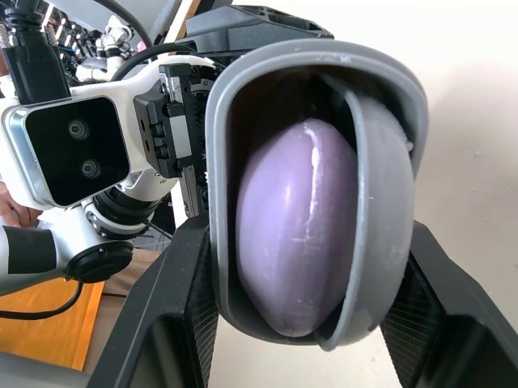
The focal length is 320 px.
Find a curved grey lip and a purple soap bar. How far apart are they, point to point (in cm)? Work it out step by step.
Curved grey lip: at (286, 54), depth ≈ 5.6 cm
Purple soap bar: at (295, 222), depth ≈ 5.5 cm
Gap across the image ≈ 3.0 cm
Depth gap = 5.6 - 5.5 = 0.1 cm
Total distance = √(gap across the image² + depth gap²) = √(3.0² + 0.1²) = 3.0 cm
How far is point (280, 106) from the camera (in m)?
0.07
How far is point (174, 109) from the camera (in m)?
0.13
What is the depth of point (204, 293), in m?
0.06
